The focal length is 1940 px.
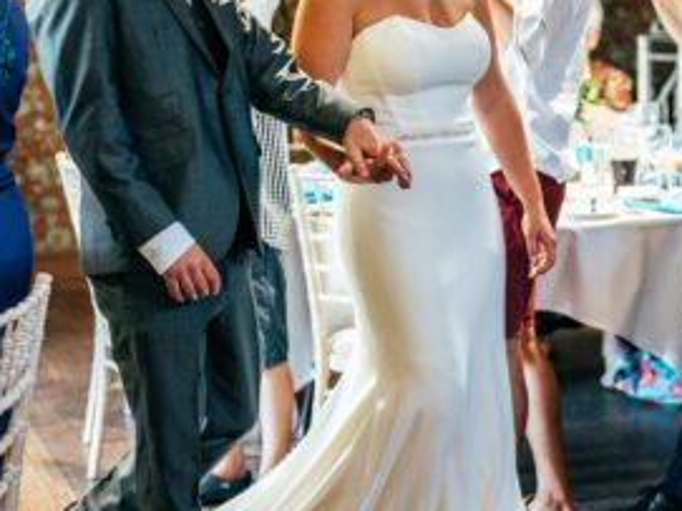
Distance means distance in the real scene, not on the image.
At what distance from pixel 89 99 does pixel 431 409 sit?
120 cm

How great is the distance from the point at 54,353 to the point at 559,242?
3104 mm

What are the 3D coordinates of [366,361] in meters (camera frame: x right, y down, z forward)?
(0.06, 0.23, 4.28)

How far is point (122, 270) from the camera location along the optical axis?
138 inches

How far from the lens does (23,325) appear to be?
3.08 metres

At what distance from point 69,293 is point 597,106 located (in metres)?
3.51

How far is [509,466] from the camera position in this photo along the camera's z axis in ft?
14.0

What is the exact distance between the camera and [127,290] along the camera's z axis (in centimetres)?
354

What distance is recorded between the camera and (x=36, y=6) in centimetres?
349

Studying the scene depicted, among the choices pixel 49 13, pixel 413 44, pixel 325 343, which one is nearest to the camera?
pixel 49 13

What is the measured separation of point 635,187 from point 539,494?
1.25 meters

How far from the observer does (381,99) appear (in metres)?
4.13

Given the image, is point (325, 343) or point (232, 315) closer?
point (232, 315)

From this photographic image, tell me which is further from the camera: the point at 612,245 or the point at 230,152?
the point at 612,245

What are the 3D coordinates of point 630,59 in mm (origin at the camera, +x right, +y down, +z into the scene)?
(1621, -1099, 10765)

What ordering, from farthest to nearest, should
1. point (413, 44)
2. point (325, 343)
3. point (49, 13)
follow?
point (325, 343)
point (413, 44)
point (49, 13)

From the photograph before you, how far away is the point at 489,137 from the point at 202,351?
114cm

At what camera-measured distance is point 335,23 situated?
4.11 m

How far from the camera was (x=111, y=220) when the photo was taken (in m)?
3.44

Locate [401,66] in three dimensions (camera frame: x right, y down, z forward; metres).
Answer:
(0.13, -0.40, 4.10)

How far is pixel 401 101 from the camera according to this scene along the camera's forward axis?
4.13m

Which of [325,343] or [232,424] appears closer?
[232,424]

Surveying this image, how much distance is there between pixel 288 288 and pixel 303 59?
1.45 metres
